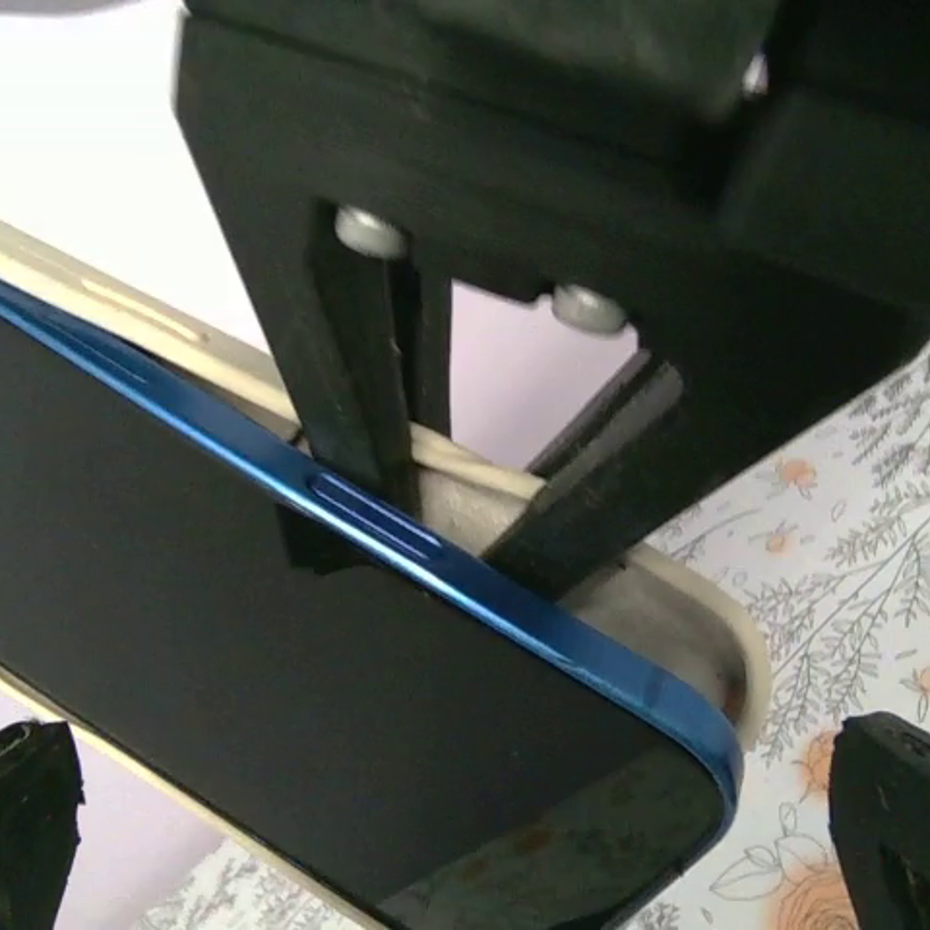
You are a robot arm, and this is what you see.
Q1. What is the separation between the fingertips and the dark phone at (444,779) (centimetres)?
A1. 1.7

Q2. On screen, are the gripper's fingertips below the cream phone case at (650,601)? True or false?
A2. true

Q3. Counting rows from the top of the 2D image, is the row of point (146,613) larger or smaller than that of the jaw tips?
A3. smaller

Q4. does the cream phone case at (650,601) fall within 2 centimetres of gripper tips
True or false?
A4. false

